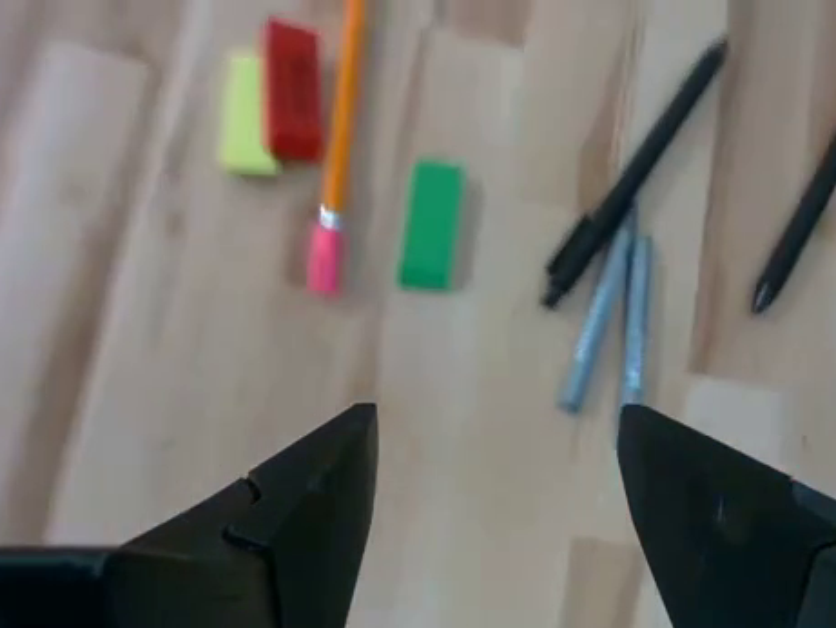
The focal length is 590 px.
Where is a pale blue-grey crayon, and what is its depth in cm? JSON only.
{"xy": [610, 287], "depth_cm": 23.1}
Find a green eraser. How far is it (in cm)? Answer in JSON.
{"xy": [437, 178], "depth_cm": 22.7}
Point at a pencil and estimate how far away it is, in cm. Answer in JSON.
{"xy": [325, 273], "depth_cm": 21.3}
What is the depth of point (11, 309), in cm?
20.4
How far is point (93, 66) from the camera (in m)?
0.221
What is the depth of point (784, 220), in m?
0.251
